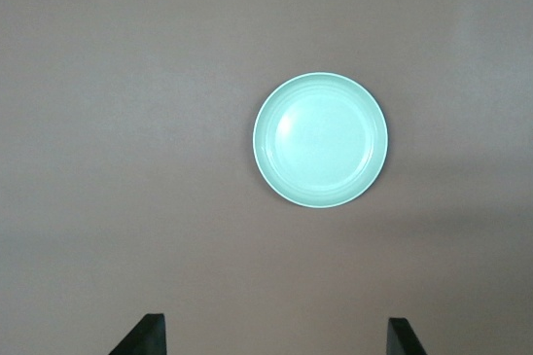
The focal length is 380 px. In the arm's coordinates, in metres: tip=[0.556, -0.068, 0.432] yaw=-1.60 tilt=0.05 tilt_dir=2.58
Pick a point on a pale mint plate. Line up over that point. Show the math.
Pale mint plate: at (320, 136)
Spot straight below the gripper: (300, 198)
Offset right in the picture ~ 0.031 m
Offset up in the picture ~ 0.095 m
Picture right, in the arm's axes = (cos(yaw), sin(yaw)) = (cos(-1.60), sin(-1.60)) = (-0.029, -1.000)
Picture up, in the arm's axes = (-sin(yaw), cos(yaw)) = (1.000, -0.029)
Move = offset right * picture right + offset up * picture up = 0.031 * (-0.029, -1.000) + 0.095 * (1.000, -0.029) = (0.094, -0.034) m
New position = tip + move = (0.556, -0.068) + (0.094, -0.034) = (0.650, -0.102) m
Length of the move = sqrt(0.094**2 + (-0.034)**2) = 0.100 m
Lined up before moving (within 0.02 m)? 0.100 >= 0.02, so no
